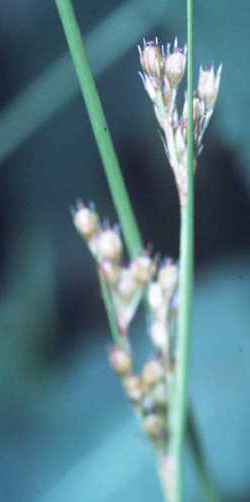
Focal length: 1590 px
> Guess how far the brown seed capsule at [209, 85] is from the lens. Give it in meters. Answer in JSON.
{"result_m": 0.166}
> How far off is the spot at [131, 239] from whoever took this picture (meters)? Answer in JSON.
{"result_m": 0.156}
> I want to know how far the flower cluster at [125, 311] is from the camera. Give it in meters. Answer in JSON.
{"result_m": 0.153}
